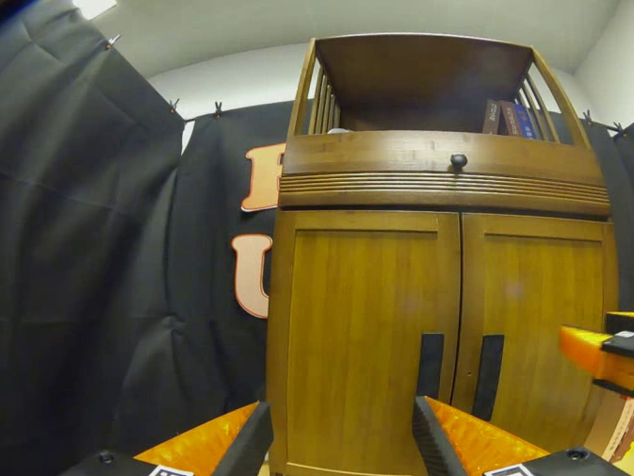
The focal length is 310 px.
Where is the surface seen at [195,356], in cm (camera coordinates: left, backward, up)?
(50.9, -107.4, -53.3)

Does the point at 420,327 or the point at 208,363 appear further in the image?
the point at 208,363

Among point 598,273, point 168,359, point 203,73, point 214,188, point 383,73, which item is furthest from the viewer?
point 203,73

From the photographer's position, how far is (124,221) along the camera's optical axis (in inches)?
37.55

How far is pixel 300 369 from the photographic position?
1.471ft

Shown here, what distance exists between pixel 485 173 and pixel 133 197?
113.2 cm

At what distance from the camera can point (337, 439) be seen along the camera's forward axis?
408mm

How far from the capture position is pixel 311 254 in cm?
48.6

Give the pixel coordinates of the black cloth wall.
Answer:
(41, 272)

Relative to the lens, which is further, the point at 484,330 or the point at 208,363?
the point at 208,363

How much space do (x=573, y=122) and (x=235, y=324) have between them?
4.254ft

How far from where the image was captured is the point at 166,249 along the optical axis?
1.14 metres

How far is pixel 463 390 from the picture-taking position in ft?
1.19

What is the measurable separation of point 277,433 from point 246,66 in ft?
6.53

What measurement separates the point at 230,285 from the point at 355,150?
841 mm

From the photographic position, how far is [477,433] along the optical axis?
3.43 inches

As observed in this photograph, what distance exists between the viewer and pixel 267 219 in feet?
3.68

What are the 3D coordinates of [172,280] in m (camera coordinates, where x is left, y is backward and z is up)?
(0.593, -1.124, -0.181)
